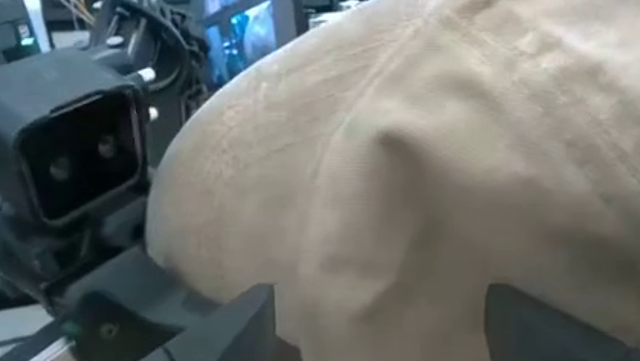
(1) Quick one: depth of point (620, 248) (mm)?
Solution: It's 86mm away.
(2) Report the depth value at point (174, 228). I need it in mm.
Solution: Looks like 172mm.
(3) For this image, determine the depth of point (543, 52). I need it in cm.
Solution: Close to 9.6cm.
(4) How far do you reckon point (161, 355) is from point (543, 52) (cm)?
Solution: Somewhere around 8.7cm.
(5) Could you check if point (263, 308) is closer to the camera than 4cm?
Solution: No.
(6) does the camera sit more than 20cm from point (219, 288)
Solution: No.
